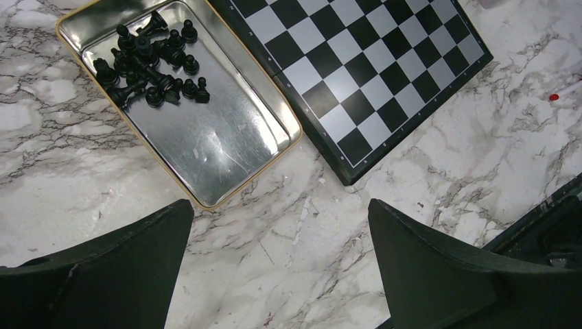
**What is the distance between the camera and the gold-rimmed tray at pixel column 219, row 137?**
11.8 in.

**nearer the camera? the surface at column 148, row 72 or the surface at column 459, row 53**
The surface at column 148, row 72.

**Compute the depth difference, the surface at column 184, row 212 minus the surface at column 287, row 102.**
-6.3 in.

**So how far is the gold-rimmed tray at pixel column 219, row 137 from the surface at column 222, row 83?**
2.2 in.

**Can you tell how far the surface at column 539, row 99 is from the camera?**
17.4 in.

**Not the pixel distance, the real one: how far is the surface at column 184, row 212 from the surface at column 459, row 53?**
15.7 in.

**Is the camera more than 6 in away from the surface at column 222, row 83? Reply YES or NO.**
YES.

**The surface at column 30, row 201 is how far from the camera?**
9.9 in.

